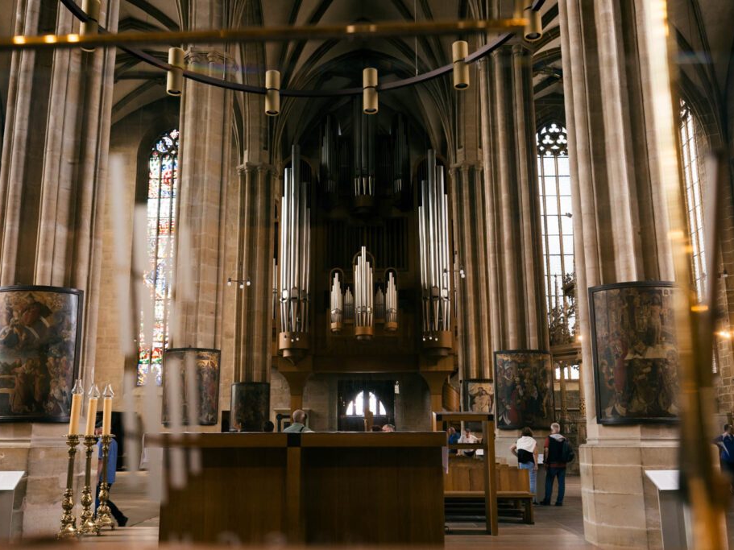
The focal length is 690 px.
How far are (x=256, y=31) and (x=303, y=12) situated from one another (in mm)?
16153

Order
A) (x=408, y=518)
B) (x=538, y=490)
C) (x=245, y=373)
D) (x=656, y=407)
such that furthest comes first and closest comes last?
(x=245, y=373) > (x=538, y=490) > (x=656, y=407) > (x=408, y=518)

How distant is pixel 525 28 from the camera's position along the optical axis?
4.61 metres

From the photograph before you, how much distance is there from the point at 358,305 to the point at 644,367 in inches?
521

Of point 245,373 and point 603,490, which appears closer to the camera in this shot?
point 603,490

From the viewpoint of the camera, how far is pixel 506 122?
12.5 metres

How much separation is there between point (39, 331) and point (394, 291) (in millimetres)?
13142

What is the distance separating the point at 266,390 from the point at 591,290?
11.7m

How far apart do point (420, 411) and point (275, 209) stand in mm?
7871

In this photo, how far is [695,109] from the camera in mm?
17586

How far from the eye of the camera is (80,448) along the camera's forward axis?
23.4 ft

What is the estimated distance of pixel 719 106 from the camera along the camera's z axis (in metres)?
17.2

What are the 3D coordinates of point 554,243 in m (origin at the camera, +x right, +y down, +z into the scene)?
(5.98, -1.00, 21.90)

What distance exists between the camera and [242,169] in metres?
19.4

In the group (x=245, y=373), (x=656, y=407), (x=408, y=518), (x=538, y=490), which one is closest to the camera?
(x=408, y=518)

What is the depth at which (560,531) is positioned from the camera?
6943 millimetres

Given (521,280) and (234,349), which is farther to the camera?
(234,349)

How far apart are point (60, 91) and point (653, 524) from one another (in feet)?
23.9

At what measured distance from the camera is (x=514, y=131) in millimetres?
12471

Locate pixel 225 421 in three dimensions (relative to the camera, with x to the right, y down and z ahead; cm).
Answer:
(-414, 428, 2002)

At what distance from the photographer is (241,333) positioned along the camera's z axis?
1785 cm

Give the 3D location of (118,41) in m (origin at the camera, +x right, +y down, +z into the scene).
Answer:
(-1.40, -1.32, 3.85)

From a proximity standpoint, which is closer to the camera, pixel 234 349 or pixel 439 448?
pixel 439 448
